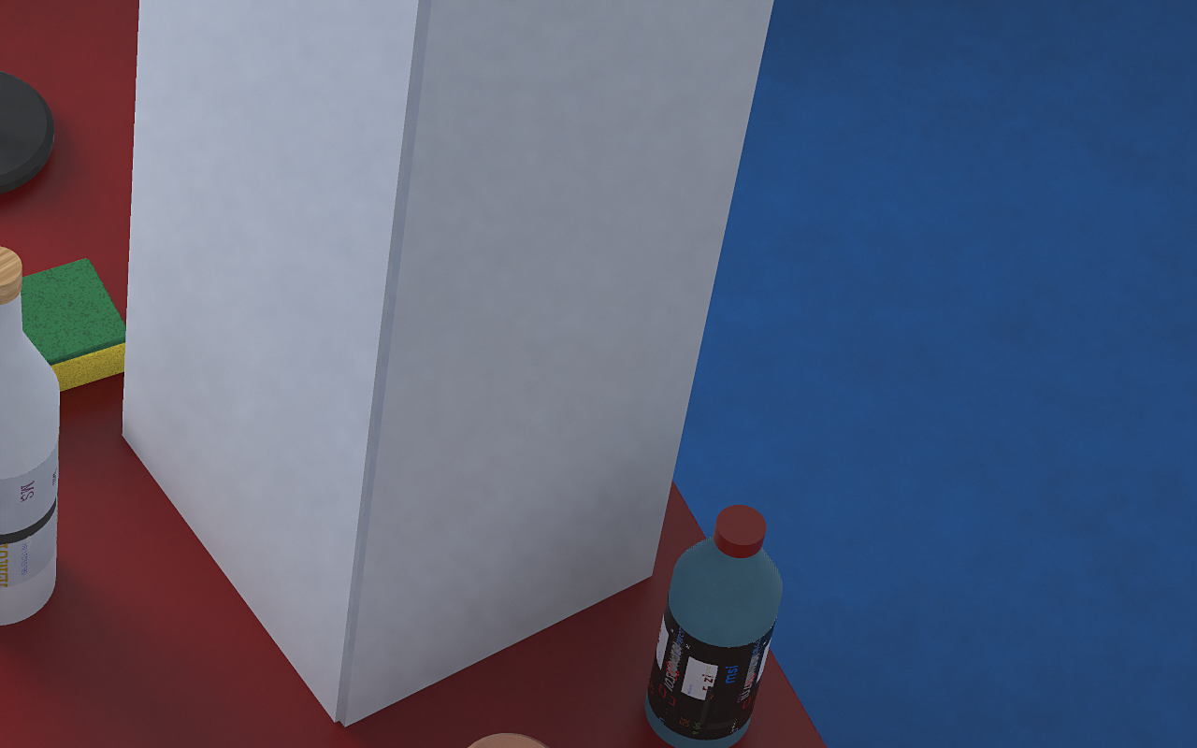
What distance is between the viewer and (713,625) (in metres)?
2.44

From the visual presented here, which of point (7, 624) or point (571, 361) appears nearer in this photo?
point (571, 361)

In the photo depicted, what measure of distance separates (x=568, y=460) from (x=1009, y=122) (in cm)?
176.0

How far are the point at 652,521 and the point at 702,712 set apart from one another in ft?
0.44

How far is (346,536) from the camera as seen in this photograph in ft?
7.86

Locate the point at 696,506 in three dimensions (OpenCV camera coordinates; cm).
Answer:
(9.0, 12.2, 377.8)

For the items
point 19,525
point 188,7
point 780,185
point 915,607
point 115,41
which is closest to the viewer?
point 188,7

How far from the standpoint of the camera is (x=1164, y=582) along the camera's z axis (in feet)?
12.42

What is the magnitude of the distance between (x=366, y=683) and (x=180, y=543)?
6.99 inches

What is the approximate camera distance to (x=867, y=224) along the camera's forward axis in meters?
4.02

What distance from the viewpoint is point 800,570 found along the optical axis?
12.287 ft

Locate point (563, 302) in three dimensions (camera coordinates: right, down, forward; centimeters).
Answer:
(-2.0, -4.1, 231.8)

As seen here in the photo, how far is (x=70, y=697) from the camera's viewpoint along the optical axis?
2.52m

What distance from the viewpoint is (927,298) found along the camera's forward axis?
3971 mm

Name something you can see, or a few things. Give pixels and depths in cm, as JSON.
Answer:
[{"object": "bottle", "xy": [714, 635], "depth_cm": 245.0}]

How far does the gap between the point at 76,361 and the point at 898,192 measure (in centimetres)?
155.2

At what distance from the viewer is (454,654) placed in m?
2.55

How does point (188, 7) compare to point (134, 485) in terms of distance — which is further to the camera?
point (134, 485)
